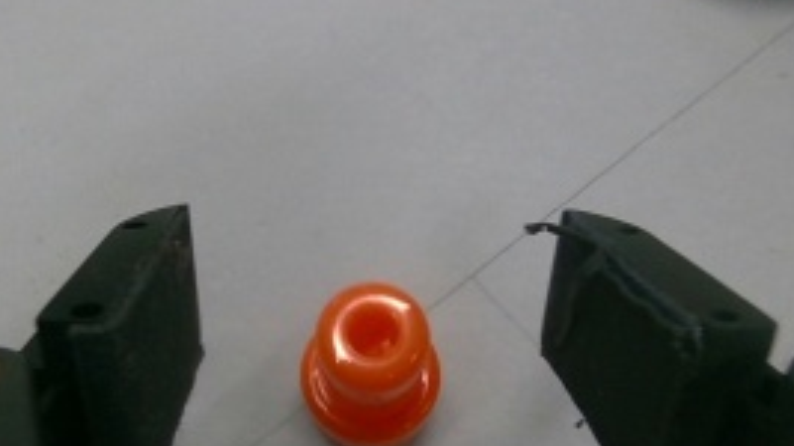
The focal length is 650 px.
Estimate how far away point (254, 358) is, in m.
0.134
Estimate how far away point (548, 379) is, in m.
0.130
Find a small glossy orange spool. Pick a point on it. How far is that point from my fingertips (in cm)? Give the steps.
Where the fingertips would meet: pixel (358, 290), depth ≈ 10.8 cm
Small glossy orange spool: pixel (370, 361), depth ≈ 9.9 cm
Forward = object depth - fingertip depth = 9.9 - 10.8 = -0.9 cm
Right of the fingertips ≈ 0.1 cm
Down from the fingertips ≈ 1.1 cm
Total distance = √(forward² + right² + down²) = √((-0.9)² + 0.1² + 1.1²) = 1.4 cm
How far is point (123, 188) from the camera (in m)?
0.150
